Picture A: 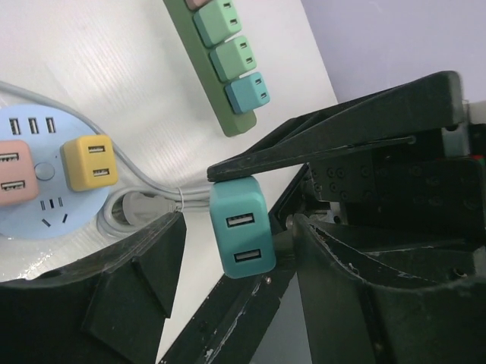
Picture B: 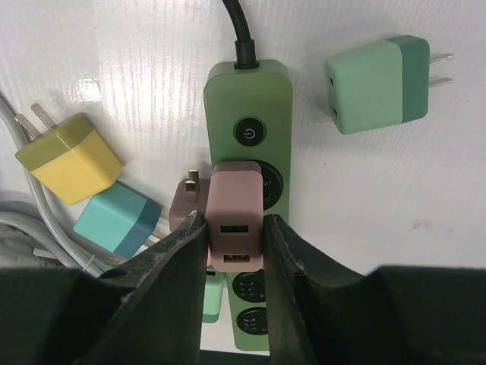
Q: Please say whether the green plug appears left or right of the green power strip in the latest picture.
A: right
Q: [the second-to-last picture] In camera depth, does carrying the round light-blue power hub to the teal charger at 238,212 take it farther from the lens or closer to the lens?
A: closer
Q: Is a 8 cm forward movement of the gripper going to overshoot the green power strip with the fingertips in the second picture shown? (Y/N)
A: Y
